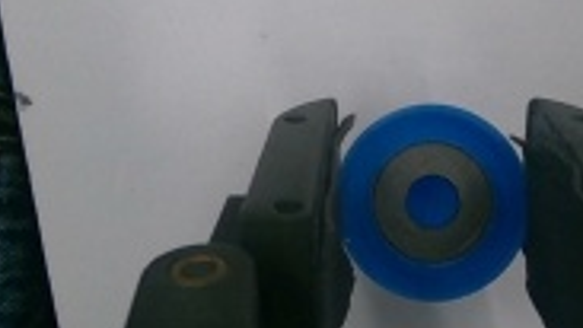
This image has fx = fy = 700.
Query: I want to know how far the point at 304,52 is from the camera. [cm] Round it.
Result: 13 cm
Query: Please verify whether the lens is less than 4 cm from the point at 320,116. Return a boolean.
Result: False
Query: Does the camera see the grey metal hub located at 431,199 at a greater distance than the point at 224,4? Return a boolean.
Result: False
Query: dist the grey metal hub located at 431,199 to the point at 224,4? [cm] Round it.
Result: 7 cm
